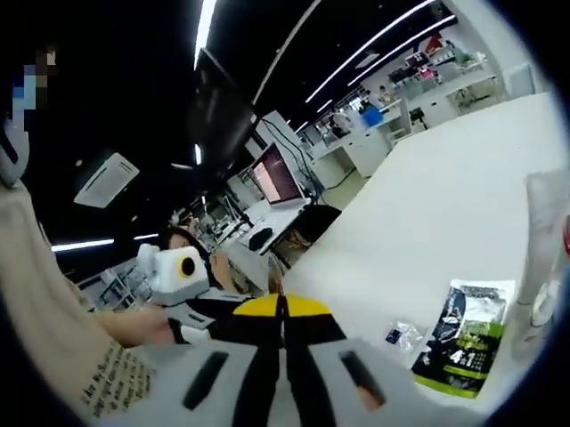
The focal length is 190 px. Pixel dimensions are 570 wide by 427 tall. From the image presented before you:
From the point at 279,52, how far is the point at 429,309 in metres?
3.375

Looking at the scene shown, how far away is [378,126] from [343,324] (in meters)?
2.641

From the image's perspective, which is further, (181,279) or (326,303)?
(326,303)

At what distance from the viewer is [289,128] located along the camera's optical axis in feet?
14.826

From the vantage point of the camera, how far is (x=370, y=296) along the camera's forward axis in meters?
0.298

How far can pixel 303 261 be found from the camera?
1.967ft

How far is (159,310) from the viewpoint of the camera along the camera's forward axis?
0.166m

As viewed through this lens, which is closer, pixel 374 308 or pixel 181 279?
pixel 181 279

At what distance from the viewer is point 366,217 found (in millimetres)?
555

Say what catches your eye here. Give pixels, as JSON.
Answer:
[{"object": "black-and-green packet", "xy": [463, 342]}, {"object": "pale translucent container", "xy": [545, 240]}, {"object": "small clear sachet", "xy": [401, 335]}]

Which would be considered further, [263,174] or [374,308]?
[263,174]

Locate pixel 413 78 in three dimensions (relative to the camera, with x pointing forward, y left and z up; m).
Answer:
(2.628, -2.956, 3.035)

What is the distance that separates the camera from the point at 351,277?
384 millimetres

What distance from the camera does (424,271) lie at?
24.6cm

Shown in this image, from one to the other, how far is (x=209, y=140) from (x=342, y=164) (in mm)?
3450

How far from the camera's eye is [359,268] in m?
0.390

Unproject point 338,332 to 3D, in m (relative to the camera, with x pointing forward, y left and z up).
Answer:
(0.063, -0.023, -0.050)

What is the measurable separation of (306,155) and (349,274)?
386.1 centimetres
